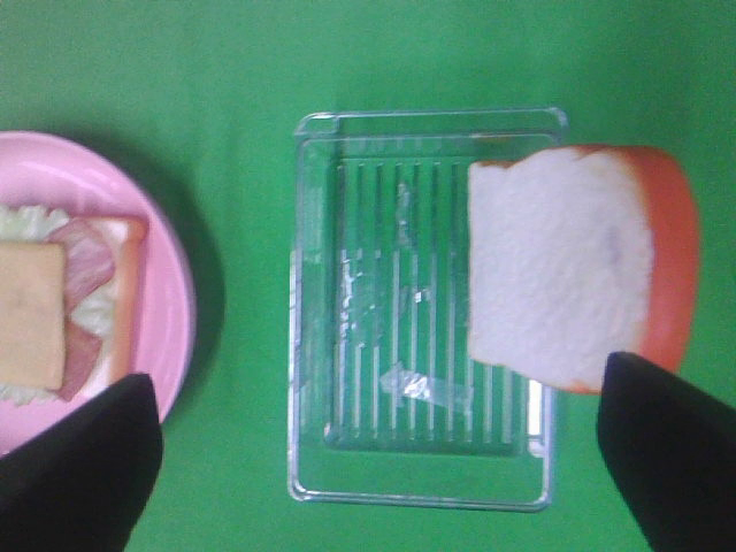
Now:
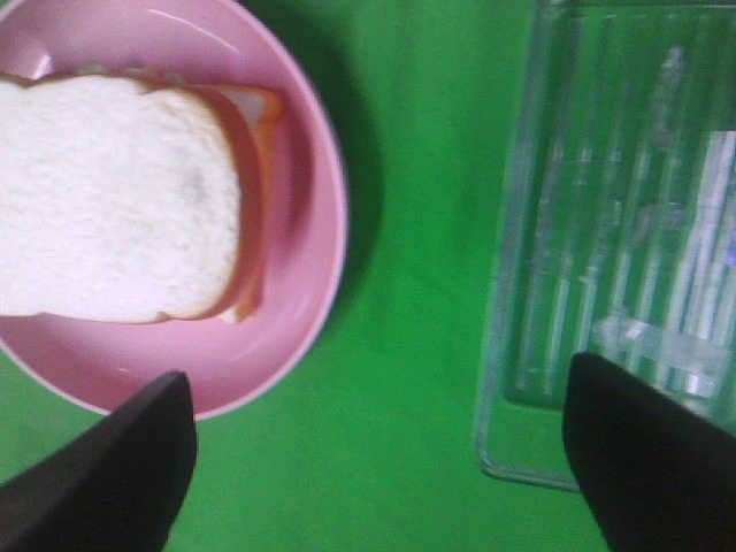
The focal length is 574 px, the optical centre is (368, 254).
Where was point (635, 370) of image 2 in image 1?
[414, 410]
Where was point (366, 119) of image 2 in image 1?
[208, 237]
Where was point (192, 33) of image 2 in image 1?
[76, 182]
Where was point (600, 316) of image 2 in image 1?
[385, 371]
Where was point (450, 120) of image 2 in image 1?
[267, 235]
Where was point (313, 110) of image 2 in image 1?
[159, 234]
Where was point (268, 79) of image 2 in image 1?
[132, 213]
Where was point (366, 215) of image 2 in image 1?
[212, 308]
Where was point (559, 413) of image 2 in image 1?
[366, 451]
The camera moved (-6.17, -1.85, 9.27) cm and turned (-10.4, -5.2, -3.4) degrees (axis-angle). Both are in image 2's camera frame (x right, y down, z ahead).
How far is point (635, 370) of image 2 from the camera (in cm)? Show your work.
Same point in image 1: (414, 410)
Lens distortion: small
Without the rotation = (414, 410) rotated by (10.4, 5.2, 3.4) degrees = (459, 307)
Parallax in x = 459 - 635 = -176 px
Pixels from centre = 459 - 368 = 91 px
Depth = (focal length * move right - pixels from centre * move ahead) / parallax = (574 * (-6.17) - 91 * 9.27) / (-176) = (-3541.58 - 843.57) / (-176) = -4385.15 / (-176) = 24.9 cm
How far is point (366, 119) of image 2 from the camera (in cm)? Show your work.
Same point in image 1: (208, 237)
Lens distortion: small
Without the rotation = (208, 237) rotated by (10.4, 5.2, 3.4) degrees = (264, 124)
Parallax in x = 264 - 366 = -102 px
Pixels from centre = 264 - 368 = -104 px
Depth = (focal length * move right - pixels from centre * move ahead) / parallax = (574 * (-6.17) - (-104) * 9.27) / (-102) = (-3541.58 - (-964.08)) / (-102) = -2577.5 / (-102) = 25.3 cm
